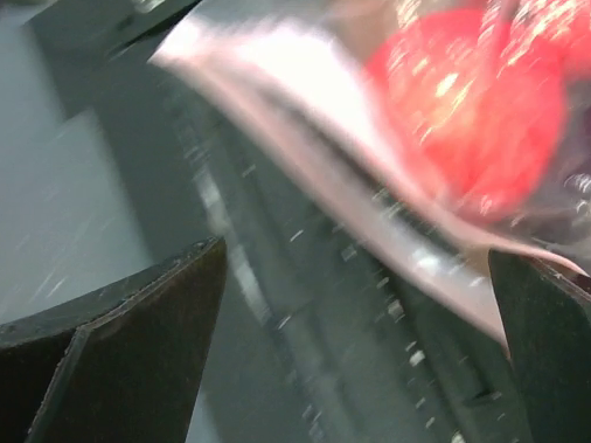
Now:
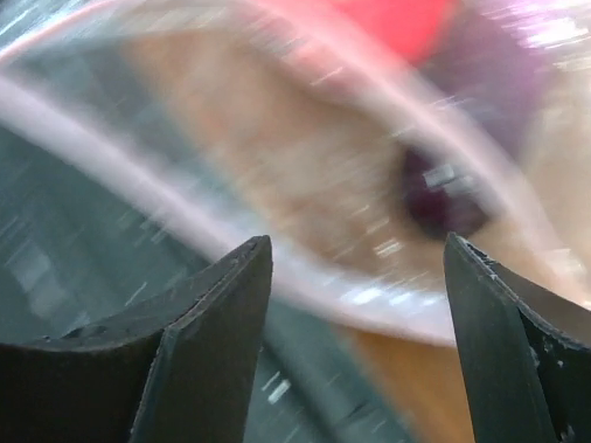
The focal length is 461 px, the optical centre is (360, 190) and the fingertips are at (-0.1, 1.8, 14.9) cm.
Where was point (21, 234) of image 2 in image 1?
[201, 161]
